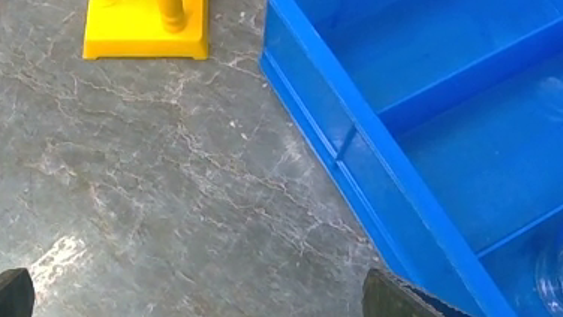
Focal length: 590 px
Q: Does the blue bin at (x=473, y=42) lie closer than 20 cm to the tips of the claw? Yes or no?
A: no
